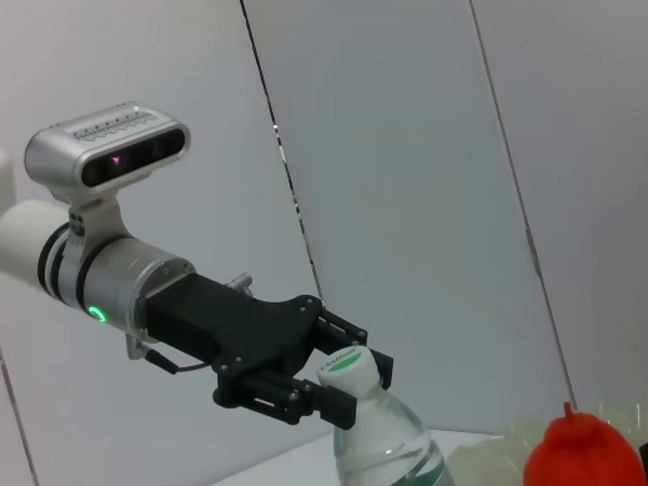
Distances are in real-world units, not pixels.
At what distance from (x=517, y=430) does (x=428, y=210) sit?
0.919ft

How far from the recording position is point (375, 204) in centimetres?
90.0

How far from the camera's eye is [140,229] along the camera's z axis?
0.946 meters

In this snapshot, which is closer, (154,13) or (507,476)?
(507,476)

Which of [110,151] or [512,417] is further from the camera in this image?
[512,417]

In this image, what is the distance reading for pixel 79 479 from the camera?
0.873 meters

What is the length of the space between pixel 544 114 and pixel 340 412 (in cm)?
36.8

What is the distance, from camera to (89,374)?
0.895m

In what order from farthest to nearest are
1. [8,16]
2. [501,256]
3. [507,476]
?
[8,16], [501,256], [507,476]

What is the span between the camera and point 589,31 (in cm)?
60.9

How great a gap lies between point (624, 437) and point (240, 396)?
0.346 metres

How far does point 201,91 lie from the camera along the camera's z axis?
1.007m

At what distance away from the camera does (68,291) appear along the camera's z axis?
0.482 metres

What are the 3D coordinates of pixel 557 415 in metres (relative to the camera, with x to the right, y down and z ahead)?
(0.230, 0.170, 0.735)

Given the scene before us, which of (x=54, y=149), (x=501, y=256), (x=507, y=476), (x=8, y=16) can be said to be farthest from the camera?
(x=8, y=16)

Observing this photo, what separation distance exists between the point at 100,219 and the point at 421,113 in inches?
16.64

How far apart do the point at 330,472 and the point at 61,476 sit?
0.988ft

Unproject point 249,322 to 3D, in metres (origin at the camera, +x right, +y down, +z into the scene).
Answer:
(-0.045, 0.048, 0.452)

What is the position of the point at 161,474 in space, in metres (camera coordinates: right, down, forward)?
(-0.195, 0.278, 0.919)

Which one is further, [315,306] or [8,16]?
[8,16]

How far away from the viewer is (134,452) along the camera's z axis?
2.974ft

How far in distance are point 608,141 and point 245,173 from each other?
0.528m

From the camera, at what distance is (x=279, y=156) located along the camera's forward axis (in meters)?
1.046
